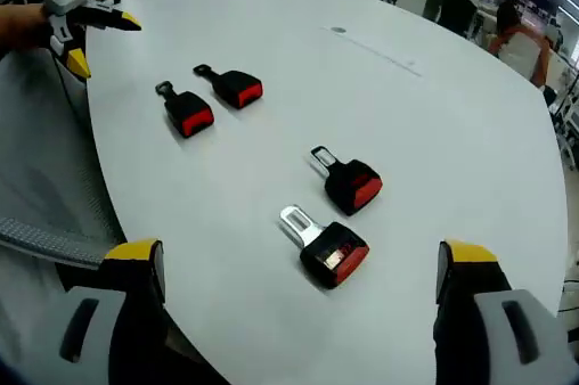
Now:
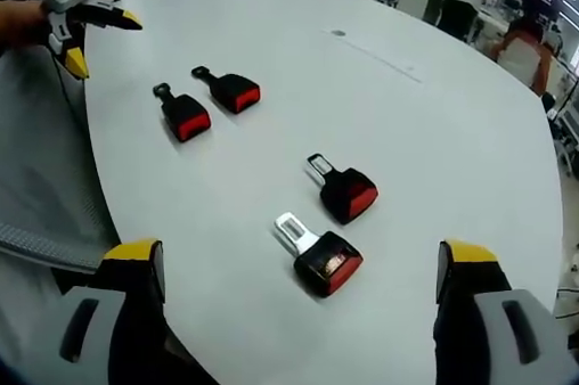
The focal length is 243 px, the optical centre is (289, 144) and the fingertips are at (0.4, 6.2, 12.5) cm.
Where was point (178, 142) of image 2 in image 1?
[181, 138]
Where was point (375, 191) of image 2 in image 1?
[379, 182]
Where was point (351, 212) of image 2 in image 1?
[356, 203]
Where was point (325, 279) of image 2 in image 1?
[332, 270]
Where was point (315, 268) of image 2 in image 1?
[321, 258]
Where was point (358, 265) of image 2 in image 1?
[364, 256]
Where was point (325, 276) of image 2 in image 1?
[331, 266]
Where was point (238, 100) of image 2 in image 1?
[241, 96]
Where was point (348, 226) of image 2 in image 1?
[353, 216]
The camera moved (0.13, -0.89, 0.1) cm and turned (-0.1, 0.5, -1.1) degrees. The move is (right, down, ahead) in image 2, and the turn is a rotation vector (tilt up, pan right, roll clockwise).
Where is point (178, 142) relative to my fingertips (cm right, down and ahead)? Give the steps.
Same point in image 1: (181, 138)
Lens distortion: small
With the camera's turn undone = (181, 138) rotated by (0.1, -0.5, 1.1) degrees = (179, 135)
Parallax in y = 135 - 142 = -7 px, too small to triangulate
Depth ≈ 31.2 cm
Right of the camera ≈ -15.5 cm
Down from the camera ≈ -0.3 cm
Offset = (right, down, depth) - fingertips = (-15.5, -0.3, 31.2) - (0.4, 6.2, 12.5) = (-15.9, -6.5, 18.7) cm
Is that point where the fingertips would close? no
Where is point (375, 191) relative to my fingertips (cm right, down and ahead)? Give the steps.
Same point in image 1: (379, 182)
Lens distortion: small
With the camera's turn undone = (379, 182) rotated by (0.1, -0.5, 1.1) degrees = (376, 183)
Parallax in y = 183 - 191 = -8 px, too small to triangulate
Depth ≈ 25.9 cm
Right of the camera ≈ 9.7 cm
Down from the camera ≈ 5.3 cm
Offset = (right, down, depth) - fingertips = (9.7, 5.3, 25.9) - (0.4, 6.2, 12.5) = (9.3, -0.9, 13.4) cm
Is that point where the fingertips would close? no
